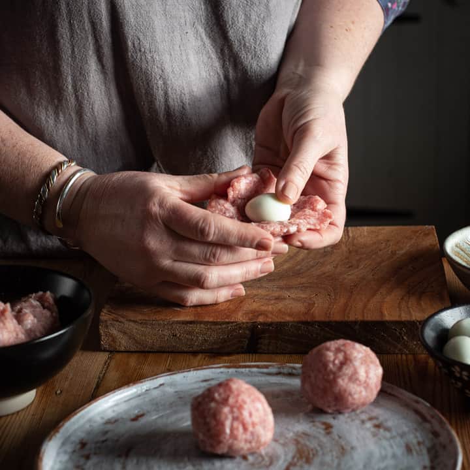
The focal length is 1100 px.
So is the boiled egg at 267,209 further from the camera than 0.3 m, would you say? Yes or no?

Yes.

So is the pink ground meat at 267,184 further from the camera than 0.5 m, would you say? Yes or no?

Yes.

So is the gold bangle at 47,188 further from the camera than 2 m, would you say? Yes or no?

No.

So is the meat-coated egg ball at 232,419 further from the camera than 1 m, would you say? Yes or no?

No.

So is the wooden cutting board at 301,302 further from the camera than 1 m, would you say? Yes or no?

No.

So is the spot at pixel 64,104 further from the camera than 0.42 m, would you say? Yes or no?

Yes.

